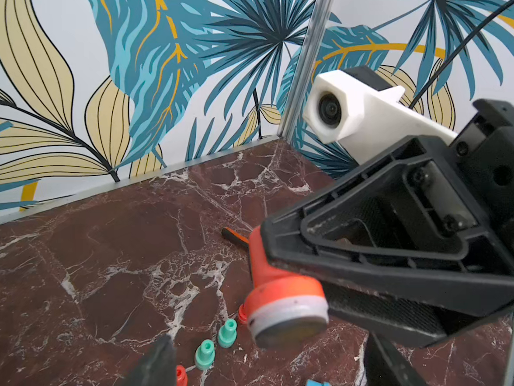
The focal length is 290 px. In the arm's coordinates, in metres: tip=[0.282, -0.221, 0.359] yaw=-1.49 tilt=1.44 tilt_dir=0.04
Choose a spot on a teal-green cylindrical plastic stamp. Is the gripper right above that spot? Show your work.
Teal-green cylindrical plastic stamp: pixel (228, 329)
Where the gripper would land: (271, 344)
Gap right in the picture ~ 0.027 m (measured in the arm's xy plane; from this camera angle, the point appears left of the landing spot)
Gap up in the picture ~ 0.174 m
Picture right, in the arm's axes = (cos(yaw), sin(yaw)) = (cos(-1.49), sin(-1.49)) = (0.081, -0.997)
Picture up, in the arm's axes = (-sin(yaw), cos(yaw)) = (0.997, 0.081)
Move = gap right * picture right + gap up * picture up = 0.027 * (0.081, -0.997) + 0.174 * (0.997, 0.081) = (0.176, -0.013) m
Target = tip + move = (0.282, -0.221) + (0.176, -0.013) = (0.458, -0.234) m
Length of the move = sqrt(0.176**2 + (-0.013)**2) = 0.176 m
Lined up (within 0.02 m)? 0.176 >= 0.02, so no
